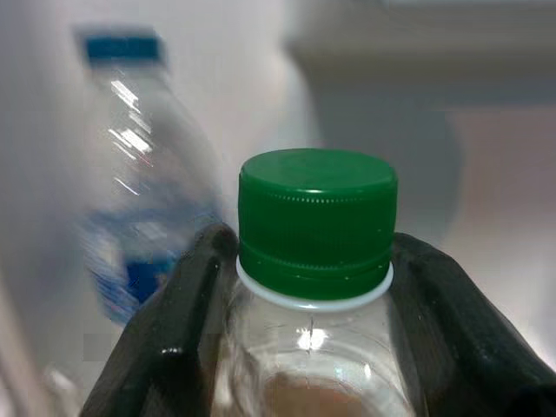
(1) Estimate the distance that separates pixel (218, 22) and pixel (360, 165). In m, please.
Solution: Roughly 0.150 m.
(2) So how far away from us is pixel (263, 88) in this picture? In m, please.
Solution: Roughly 0.194 m.
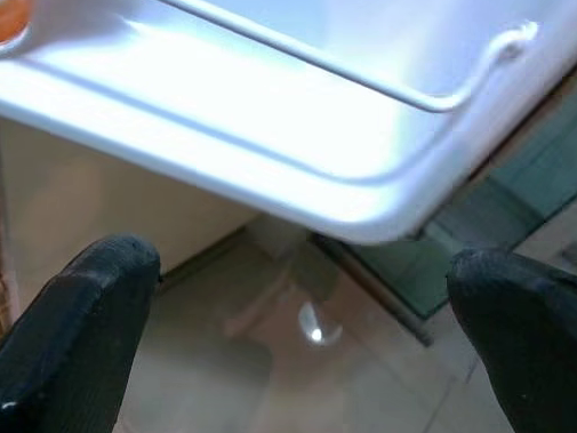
(3) Estimate the distance that separates pixel (113, 413) and pixel (9, 296). In m, please.
Solution: Roughly 0.548 m.
(4) So how far away from us is pixel (234, 167) in this picture? In m, please.
Solution: Roughly 0.175 m.
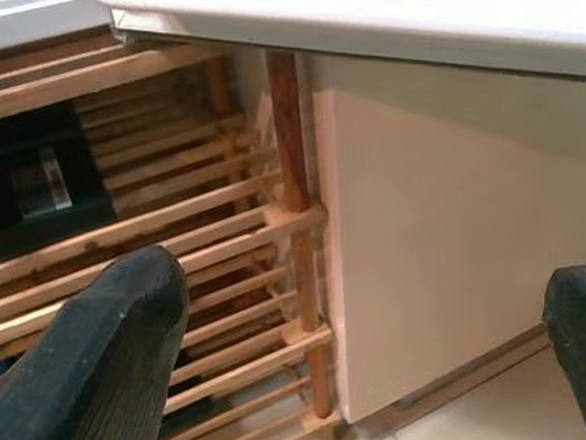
(5) Estimate the distance that separates pixel (247, 218) and pixel (221, 369). In m, please.
Solution: Roughly 0.251 m.
(6) So how far away from us is pixel (484, 435) in this picture? In m, please.
Solution: Roughly 0.785 m.
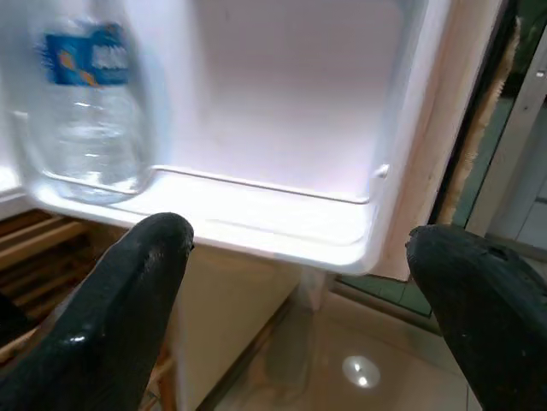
(7) Estimate the distance that separates pixel (410, 207) and pixel (498, 164). In m, please.
Solution: Roughly 0.760 m.
(8) So how far away from us is pixel (58, 112) in this picture? In m, please.
Solution: Roughly 0.289 m.
